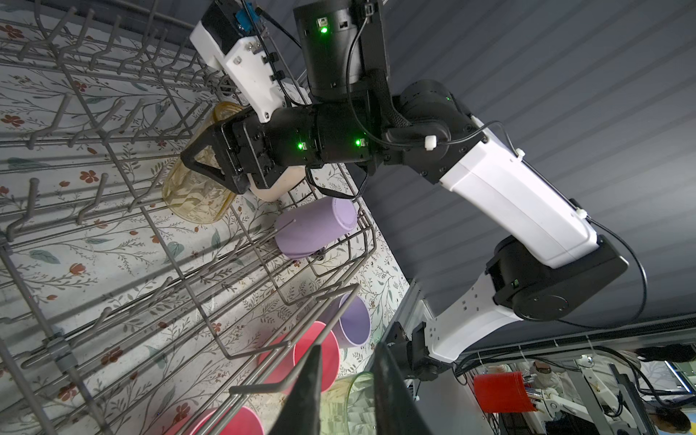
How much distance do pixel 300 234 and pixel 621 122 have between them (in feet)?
2.283

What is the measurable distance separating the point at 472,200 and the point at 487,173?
0.107ft

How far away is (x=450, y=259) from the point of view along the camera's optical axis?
756 mm

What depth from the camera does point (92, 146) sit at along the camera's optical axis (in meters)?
0.318

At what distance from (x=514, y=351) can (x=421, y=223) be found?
44.0 centimetres

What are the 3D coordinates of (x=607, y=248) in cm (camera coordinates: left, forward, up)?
(-27.6, 25.9, -3.0)

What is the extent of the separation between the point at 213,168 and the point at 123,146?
198 millimetres

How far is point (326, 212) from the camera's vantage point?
37.0 centimetres

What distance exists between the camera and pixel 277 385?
0.583 feet

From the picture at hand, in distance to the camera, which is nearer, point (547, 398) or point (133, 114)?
point (133, 114)

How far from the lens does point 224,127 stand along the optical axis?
22.7 cm

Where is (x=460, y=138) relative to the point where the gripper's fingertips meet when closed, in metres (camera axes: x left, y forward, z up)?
(-0.098, 0.117, 0.115)

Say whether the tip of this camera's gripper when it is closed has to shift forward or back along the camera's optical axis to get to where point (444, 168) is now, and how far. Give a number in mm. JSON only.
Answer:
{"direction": "forward", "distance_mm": 138}

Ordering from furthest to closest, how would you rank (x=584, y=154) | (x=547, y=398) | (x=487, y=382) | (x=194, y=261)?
(x=547, y=398) → (x=487, y=382) → (x=584, y=154) → (x=194, y=261)

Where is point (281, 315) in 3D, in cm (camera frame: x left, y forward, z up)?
(11.5, 41.8, -15.6)

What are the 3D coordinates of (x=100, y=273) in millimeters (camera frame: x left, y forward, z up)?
(279, 274, -59)

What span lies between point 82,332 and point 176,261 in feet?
0.355

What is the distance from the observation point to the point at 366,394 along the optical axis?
0.306 m

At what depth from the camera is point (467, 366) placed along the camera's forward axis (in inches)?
30.52

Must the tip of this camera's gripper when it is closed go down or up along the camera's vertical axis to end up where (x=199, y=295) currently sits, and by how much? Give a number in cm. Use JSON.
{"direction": "down", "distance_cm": 4.4}

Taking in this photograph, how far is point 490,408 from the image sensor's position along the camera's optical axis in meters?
0.804

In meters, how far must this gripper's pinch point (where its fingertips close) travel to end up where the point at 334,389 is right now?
0.273

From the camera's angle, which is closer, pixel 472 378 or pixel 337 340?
pixel 337 340

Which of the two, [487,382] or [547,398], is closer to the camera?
[487,382]

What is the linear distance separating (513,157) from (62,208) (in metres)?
0.485

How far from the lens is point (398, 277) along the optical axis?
2.501 ft

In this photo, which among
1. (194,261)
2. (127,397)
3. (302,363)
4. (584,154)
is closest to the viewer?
(302,363)
